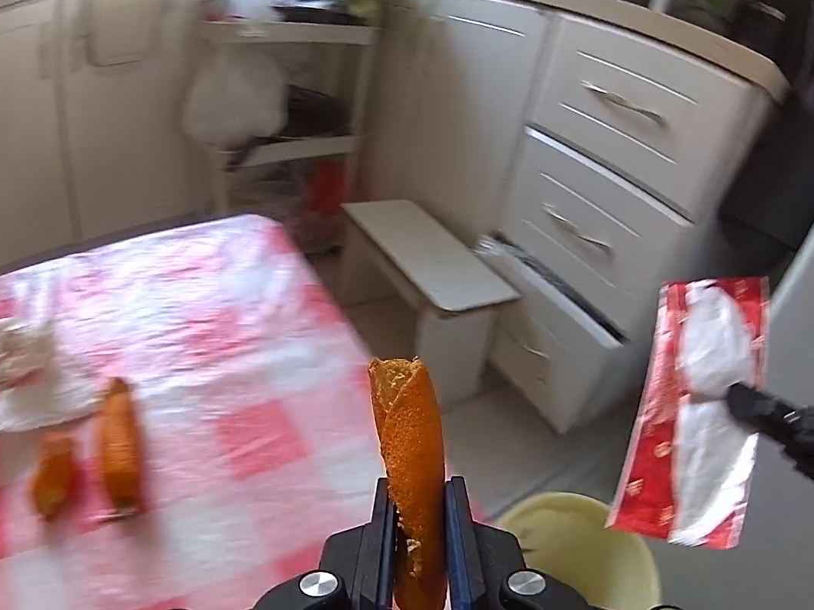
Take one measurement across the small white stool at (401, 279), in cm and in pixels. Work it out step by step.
Actual size ≈ 37.7 cm
Endpoints: (347, 232), (487, 355)
Apparent size = √((487 - 347)² + (355 - 232)²) = 186 px
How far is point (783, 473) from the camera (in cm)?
39.4
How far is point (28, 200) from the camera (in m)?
0.797
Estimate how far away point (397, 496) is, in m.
0.108
